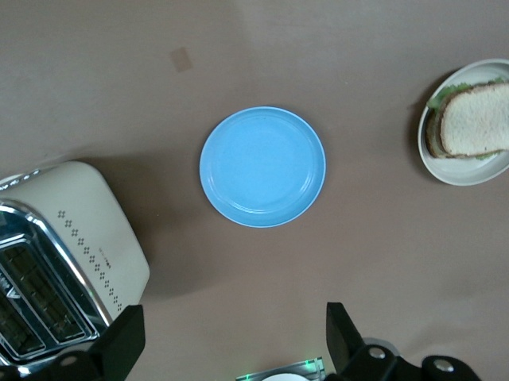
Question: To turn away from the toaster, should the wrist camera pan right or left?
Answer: right

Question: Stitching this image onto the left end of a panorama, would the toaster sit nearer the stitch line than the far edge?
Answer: no

